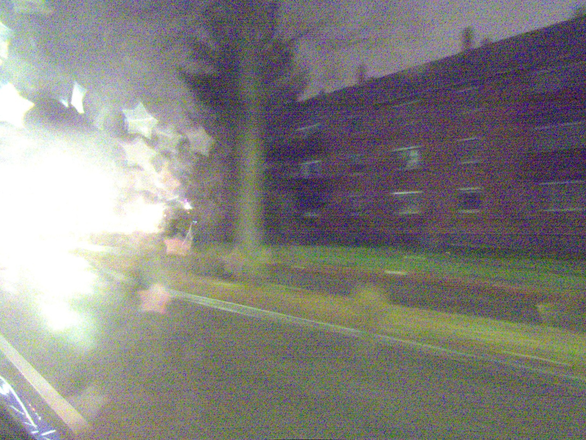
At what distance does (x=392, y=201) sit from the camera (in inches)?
925

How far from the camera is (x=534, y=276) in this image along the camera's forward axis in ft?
25.6

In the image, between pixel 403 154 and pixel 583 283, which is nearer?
pixel 583 283

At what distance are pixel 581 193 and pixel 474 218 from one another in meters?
4.94

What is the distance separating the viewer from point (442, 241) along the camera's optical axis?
21302 mm

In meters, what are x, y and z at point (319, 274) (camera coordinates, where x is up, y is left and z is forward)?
(-1.51, -0.76, 10.44)

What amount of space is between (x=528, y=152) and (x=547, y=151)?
4.68 ft

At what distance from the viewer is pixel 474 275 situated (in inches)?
320

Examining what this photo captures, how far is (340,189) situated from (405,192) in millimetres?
5138

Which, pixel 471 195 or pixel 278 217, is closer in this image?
pixel 278 217

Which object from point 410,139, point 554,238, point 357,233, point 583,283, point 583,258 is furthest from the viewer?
point 357,233

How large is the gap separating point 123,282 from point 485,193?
870 inches

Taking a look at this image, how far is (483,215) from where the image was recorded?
1969cm

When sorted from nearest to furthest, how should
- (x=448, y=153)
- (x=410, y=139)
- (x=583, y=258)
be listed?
(x=583, y=258) < (x=448, y=153) < (x=410, y=139)

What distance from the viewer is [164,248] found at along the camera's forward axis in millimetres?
20788

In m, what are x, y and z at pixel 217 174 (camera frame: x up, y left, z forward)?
(2.47, 4.24, 20.65)

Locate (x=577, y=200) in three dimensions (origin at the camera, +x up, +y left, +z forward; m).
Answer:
(0.90, -13.64, 16.93)

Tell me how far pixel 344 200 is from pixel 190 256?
1276 centimetres

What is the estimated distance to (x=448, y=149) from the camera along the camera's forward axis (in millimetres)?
20961

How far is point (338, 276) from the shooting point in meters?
9.95

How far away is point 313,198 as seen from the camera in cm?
2140

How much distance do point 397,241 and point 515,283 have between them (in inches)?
626

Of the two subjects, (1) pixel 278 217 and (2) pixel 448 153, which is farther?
(2) pixel 448 153
